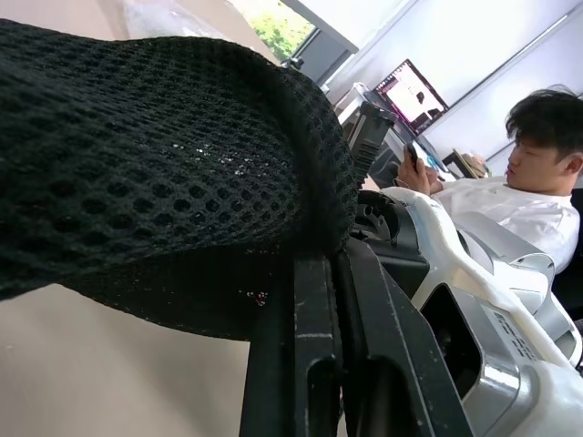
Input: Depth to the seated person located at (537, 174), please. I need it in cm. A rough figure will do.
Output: 88
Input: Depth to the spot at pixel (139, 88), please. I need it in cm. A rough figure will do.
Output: 8
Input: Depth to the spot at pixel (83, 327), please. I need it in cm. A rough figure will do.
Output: 17
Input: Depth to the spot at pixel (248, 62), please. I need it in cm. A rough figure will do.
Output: 8
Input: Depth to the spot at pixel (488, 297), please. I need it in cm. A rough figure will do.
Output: 11
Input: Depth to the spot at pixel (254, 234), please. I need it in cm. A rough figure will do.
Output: 8
